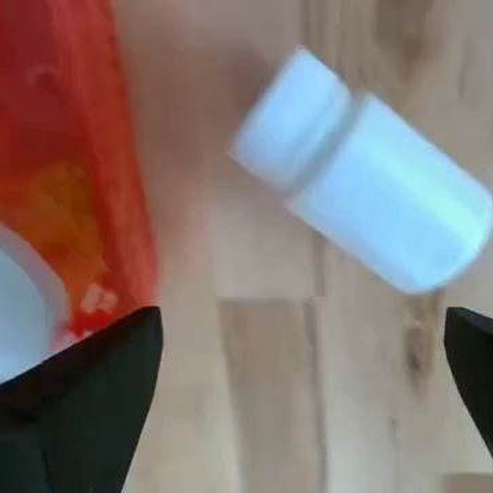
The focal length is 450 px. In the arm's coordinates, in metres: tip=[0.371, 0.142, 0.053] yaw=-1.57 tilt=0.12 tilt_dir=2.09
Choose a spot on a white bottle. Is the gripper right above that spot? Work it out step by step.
White bottle: at (359, 173)
Spot straight below the gripper: (314, 230)
Gap right in the picture ≈ 0.011 m
Gap up in the picture ≈ 0.032 m
Picture right, in the arm's axes = (cos(yaw), sin(yaw)) = (cos(-1.57), sin(-1.57)) = (0.001, -1.000)
Picture up, in the arm's axes = (-sin(yaw), cos(yaw)) = (1.000, 0.001)
Move = gap right × picture right + gap up × picture up = 0.011 × (0.001, -1.000) + 0.032 × (1.000, 0.001) = (0.032, -0.011) m
Goal = tip + move = (0.371, 0.142) + (0.032, -0.011) = (0.403, 0.131) m
Length of the move = √(0.032² + (-0.011)²) = 0.034 m
Lined up (within 0.02 m)? 0.034 ≥ 0.02, so no
